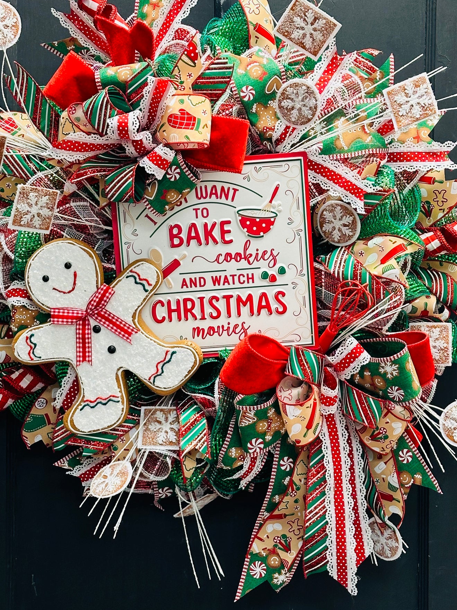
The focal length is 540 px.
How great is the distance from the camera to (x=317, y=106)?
86 centimetres

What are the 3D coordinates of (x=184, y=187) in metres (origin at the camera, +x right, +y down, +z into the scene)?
(-0.07, -0.19, 0.87)

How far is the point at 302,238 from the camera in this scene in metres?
0.90

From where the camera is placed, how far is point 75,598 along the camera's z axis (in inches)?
41.4

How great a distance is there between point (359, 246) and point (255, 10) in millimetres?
441

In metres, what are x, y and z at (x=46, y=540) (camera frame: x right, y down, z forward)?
(-0.35, 0.46, 1.05)

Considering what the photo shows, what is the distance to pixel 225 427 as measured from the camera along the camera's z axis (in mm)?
916

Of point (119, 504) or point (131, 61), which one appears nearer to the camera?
point (131, 61)

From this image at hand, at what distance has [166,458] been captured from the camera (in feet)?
3.12

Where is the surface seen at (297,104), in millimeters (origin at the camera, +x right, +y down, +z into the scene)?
(109, -315, 862)

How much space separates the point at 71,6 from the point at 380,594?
121 centimetres

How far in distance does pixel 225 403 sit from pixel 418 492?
0.48 m

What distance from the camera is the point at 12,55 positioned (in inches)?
41.8

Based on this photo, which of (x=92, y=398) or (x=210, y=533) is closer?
(x=92, y=398)

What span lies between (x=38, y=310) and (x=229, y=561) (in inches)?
23.7

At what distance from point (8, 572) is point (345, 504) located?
2.18ft

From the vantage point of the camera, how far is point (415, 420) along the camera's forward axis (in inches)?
42.5

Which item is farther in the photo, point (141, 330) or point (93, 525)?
point (93, 525)

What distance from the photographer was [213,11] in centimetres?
106

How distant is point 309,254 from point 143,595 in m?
0.73

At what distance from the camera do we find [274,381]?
0.85m
